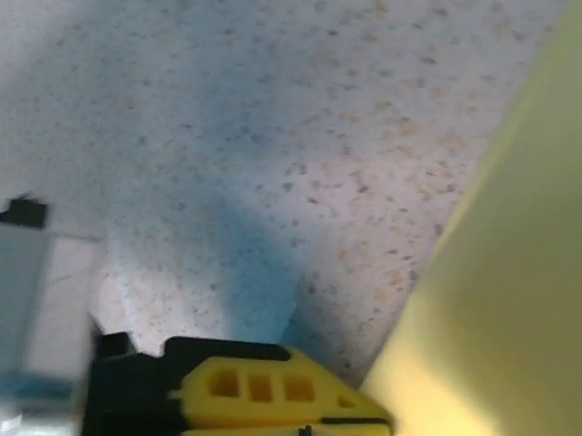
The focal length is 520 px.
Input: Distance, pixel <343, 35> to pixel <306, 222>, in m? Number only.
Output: 0.057
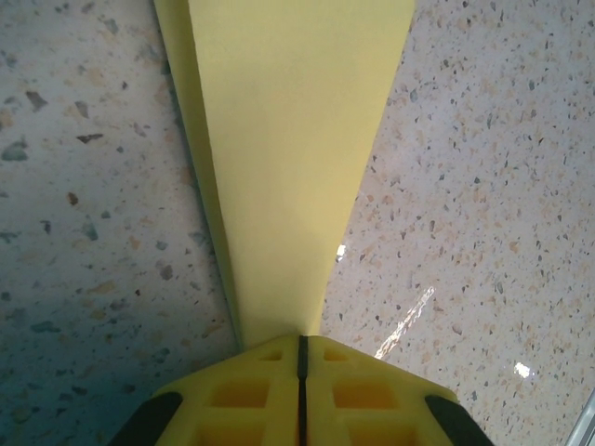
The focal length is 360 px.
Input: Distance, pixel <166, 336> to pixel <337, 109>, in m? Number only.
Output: 0.066
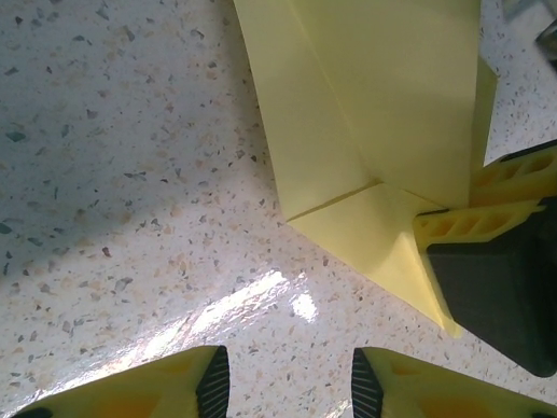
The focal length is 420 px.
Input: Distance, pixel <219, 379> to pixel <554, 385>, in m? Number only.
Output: 0.293
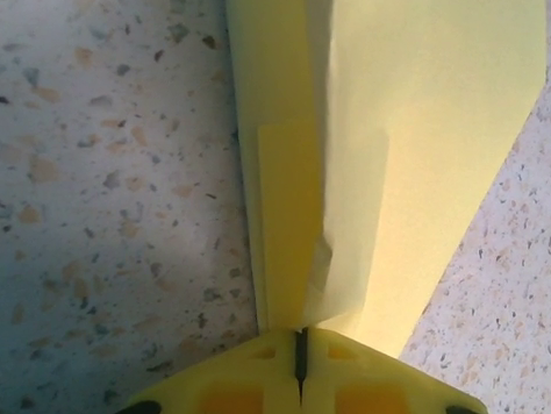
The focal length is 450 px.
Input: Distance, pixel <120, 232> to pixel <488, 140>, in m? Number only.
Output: 0.097
